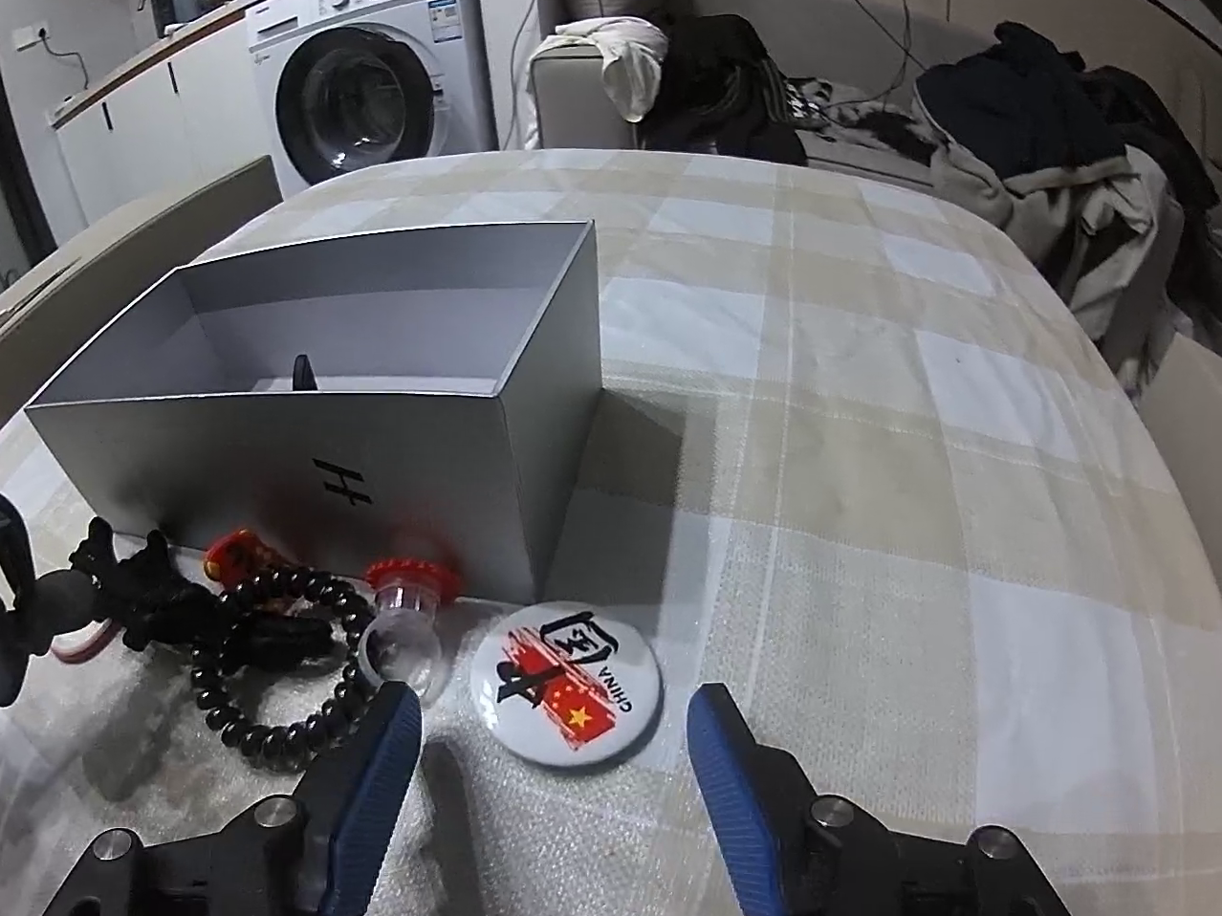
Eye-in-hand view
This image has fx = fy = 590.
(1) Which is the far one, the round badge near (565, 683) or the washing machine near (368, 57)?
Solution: The washing machine
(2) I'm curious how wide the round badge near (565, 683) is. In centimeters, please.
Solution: 4.3 centimeters
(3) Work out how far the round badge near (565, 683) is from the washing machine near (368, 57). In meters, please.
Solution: 1.410 meters
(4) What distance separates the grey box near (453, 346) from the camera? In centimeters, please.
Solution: 20.2 centimeters
